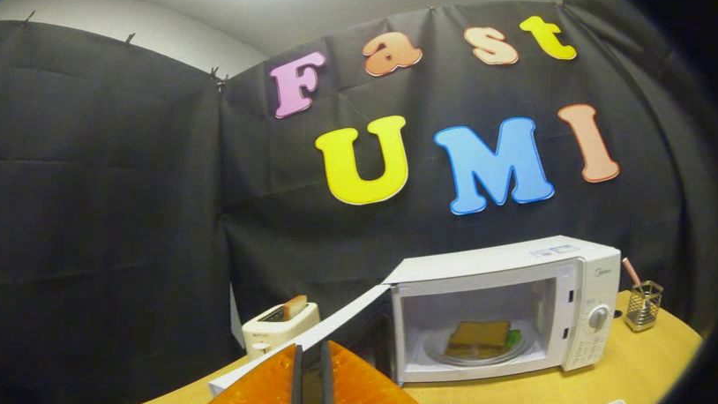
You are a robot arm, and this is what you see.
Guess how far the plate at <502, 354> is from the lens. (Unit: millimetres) About 421 millimetres
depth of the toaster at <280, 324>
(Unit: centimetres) About 50.4 centimetres
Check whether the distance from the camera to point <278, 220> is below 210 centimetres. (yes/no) Yes
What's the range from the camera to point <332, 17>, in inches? About 75.7 inches
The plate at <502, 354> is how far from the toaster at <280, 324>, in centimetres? About 44.4 centimetres
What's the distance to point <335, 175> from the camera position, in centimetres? About 97.5 centimetres
